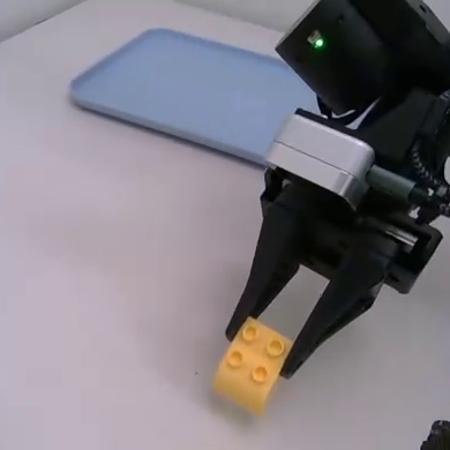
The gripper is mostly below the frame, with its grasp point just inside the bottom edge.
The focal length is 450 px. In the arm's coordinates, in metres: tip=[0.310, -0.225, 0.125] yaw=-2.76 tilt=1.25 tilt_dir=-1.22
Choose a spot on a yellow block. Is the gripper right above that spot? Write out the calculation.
Yellow block: pixel (249, 369)
Going straight down, the gripper lands: below the picture
Gap right in the picture ≈ 0.037 m
Gap up in the picture ≈ 0.097 m
Picture right, in the arm's axes = (cos(yaw), sin(yaw)) = (cos(-2.76), sin(-2.76)) = (-0.928, -0.372)
Picture up, in the arm's axes = (-sin(yaw), cos(yaw)) = (0.372, -0.928)
Move = gap right × picture right + gap up × picture up = 0.037 × (-0.928, -0.372) + 0.097 × (0.372, -0.928) = (0.002, -0.104) m
New position = tip + move = (0.310, -0.225) + (0.002, -0.104) = (0.312, -0.329) m
Distance to move = √(0.002² + (-0.104)²) = 0.104 m
Lined up (within 0.02 m)? 0.104 ≥ 0.02, so no
